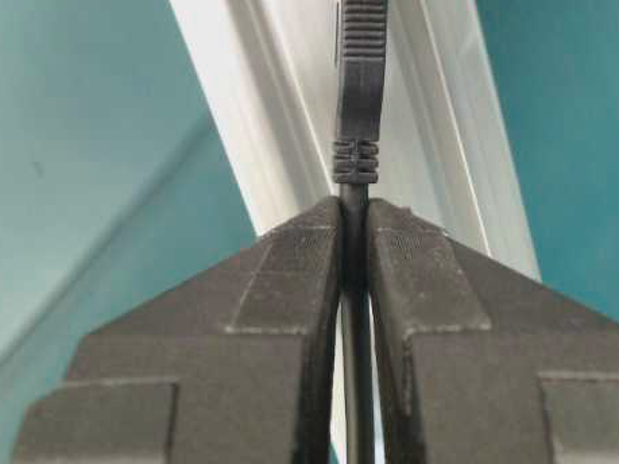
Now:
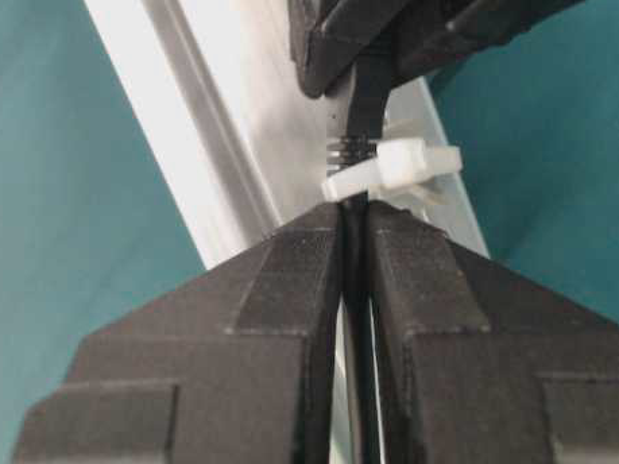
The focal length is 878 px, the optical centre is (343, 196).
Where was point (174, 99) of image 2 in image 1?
out of view
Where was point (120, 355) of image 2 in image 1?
on the gripper
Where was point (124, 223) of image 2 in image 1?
out of view
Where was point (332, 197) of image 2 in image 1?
moved
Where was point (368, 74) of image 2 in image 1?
moved
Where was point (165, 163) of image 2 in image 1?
out of view
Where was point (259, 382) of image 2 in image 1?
on the gripper
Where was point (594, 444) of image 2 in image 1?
on the gripper
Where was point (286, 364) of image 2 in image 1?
on the gripper
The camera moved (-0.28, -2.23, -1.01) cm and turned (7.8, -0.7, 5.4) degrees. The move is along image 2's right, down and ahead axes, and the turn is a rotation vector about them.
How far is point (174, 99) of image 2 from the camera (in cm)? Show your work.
In image 1: out of view, so can't triangulate
Estimated depth ≈ 18.5 cm
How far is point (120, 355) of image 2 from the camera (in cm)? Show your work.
In image 1: it moves with the camera, so can't triangulate
Estimated depth ≈ 8.6 cm
